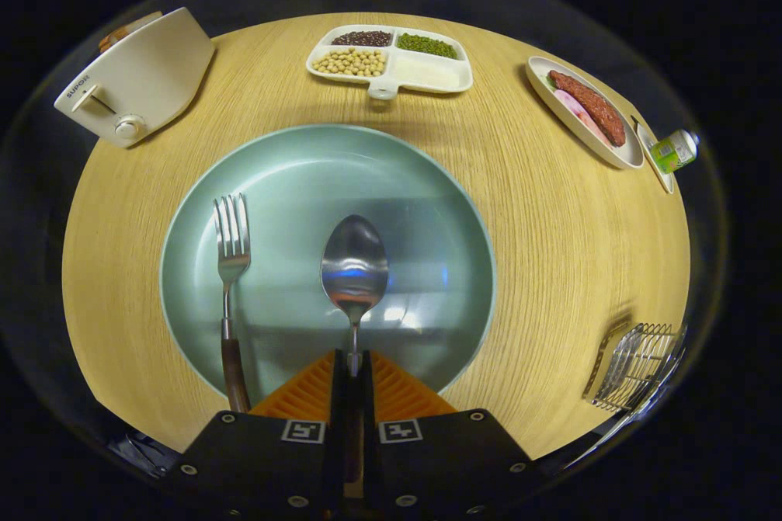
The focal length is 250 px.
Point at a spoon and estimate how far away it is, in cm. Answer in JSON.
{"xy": [354, 269], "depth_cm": 14.3}
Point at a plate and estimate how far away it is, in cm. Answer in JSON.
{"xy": [286, 164], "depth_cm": 15.9}
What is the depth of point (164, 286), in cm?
13.3
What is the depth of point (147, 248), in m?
0.169
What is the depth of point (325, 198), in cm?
16.0
